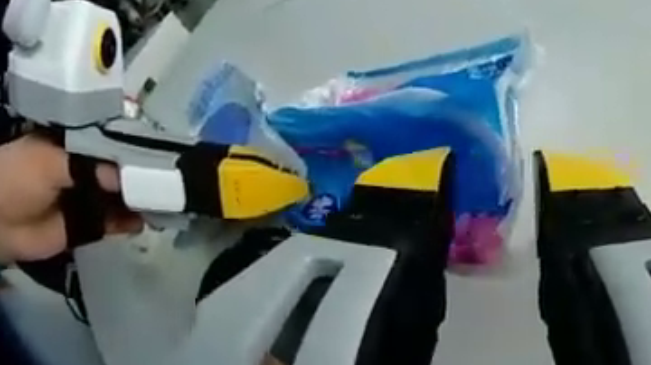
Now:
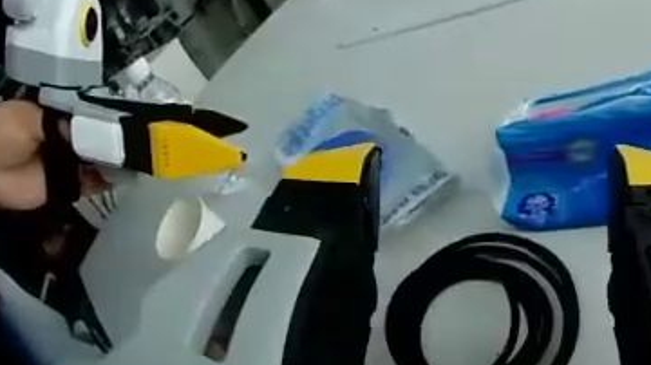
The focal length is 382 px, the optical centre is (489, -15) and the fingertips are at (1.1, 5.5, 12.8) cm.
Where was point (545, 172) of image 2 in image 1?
[332, 171]
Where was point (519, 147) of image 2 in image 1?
[302, 139]
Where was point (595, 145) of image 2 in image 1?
[368, 147]
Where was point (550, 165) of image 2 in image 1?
[337, 163]
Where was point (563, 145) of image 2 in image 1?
[341, 142]
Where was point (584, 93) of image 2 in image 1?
[400, 69]
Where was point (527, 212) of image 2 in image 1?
[308, 215]
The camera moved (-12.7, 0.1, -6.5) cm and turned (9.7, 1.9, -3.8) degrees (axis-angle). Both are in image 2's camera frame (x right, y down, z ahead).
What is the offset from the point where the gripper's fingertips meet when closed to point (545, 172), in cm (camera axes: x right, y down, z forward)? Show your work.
Same point in image 1: (332, 171)
Lens distortion: too large to triangulate
Estimated depth ≈ 21.3 cm
Right of the camera ≈ 3.4 cm
Down from the camera ≈ 11.5 cm
From the fingertips = (right, down, depth) - fingertips = (3.4, 11.5, 21.3) - (1.1, 5.5, 12.8) = (2.3, 6.0, 8.5) cm
Would closing now pinch that exact spot? no
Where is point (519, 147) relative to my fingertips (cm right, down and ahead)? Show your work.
Same point in image 1: (302, 139)
Lens distortion: too large to triangulate
Estimated depth ≈ 21.4 cm
Right of the camera ≈ 1.8 cm
Down from the camera ≈ 9.7 cm
From the fingertips = (right, down, depth) - fingertips = (1.8, 9.7, 21.4) - (1.1, 5.5, 12.8) = (0.7, 4.2, 8.6) cm
Would closing now pinch that exact spot? no
